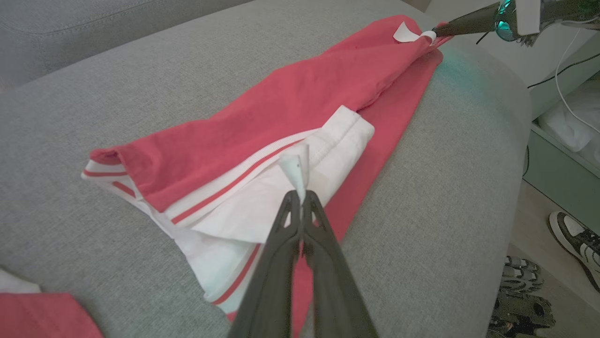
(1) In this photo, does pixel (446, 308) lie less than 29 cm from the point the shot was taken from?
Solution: Yes
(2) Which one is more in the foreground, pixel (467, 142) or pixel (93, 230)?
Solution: Should be pixel (93, 230).
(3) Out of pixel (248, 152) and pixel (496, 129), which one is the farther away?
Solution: Pixel (496, 129) is farther.
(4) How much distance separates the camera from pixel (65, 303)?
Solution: The depth is 11.4 cm.
